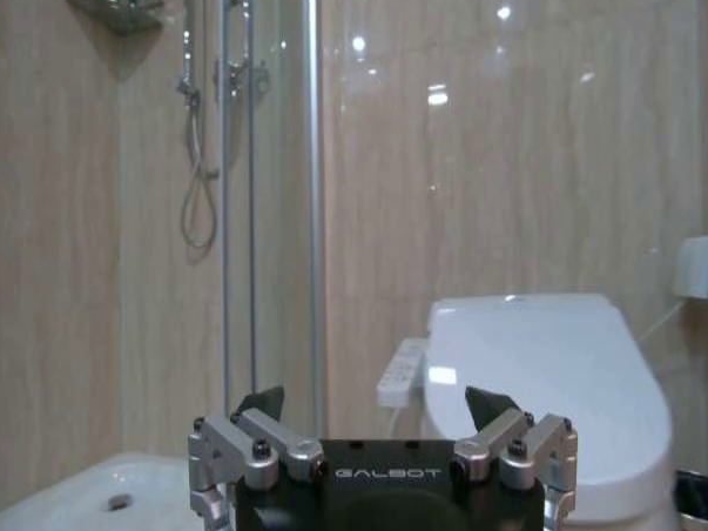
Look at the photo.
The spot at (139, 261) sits 1.540 metres from the camera.
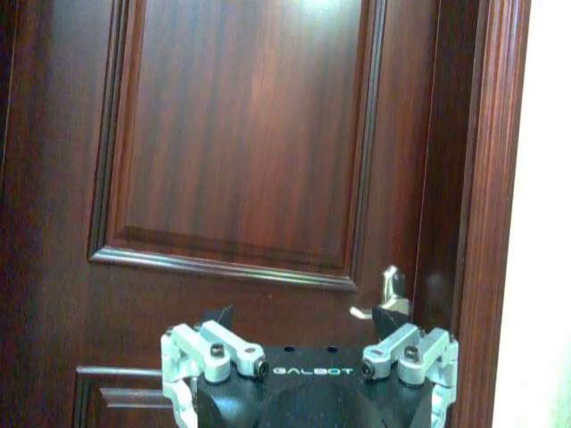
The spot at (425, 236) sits 0.547 metres from the camera.
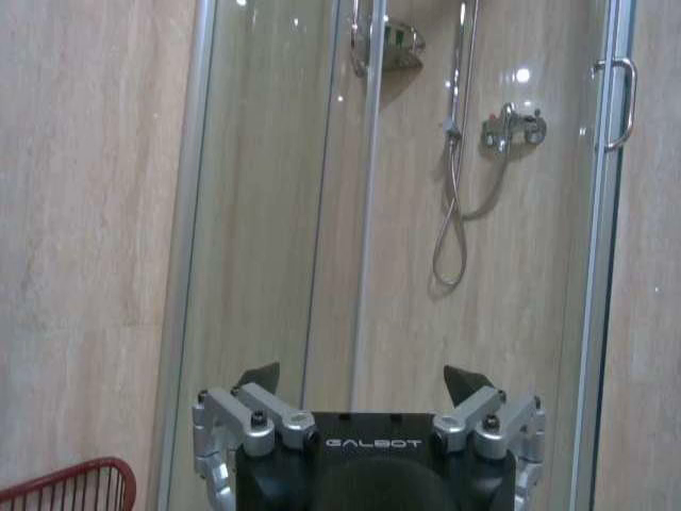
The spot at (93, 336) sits 0.684 metres from the camera.
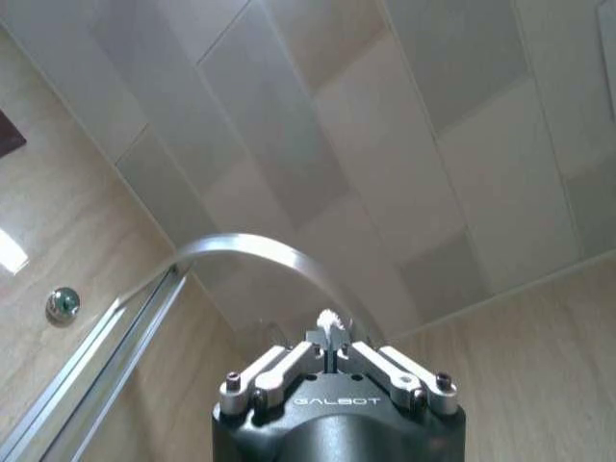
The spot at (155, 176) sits 1.377 metres from the camera.
